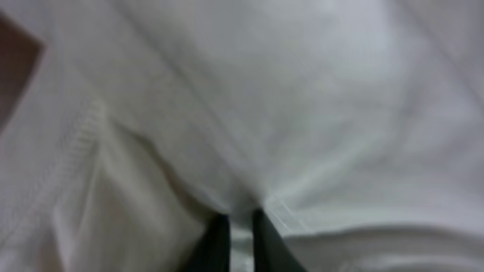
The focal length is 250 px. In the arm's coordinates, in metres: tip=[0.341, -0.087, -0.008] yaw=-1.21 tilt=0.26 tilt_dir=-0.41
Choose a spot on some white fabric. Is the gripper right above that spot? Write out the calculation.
White fabric: pixel (301, 104)
Spot straight below the gripper: (236, 210)
Gap right in the picture: about 0.027 m
Gap up in the picture: about 0.043 m
Picture right, in the arm's axes = (cos(yaw), sin(yaw)) = (cos(-1.21), sin(-1.21)) = (0.353, -0.936)
Picture up, in the arm's axes = (-sin(yaw), cos(yaw)) = (0.936, 0.353)
Move = gap right * picture right + gap up * picture up = 0.027 * (0.353, -0.936) + 0.043 * (0.936, 0.353) = (0.050, -0.010) m
New position = tip + move = (0.341, -0.087) + (0.050, -0.010) = (0.391, -0.097) m
Distance to move = sqrt(0.050^2 + (-0.010)^2) = 0.051 m
Lined up (within 0.02 m)? 0.051 >= 0.02, so no
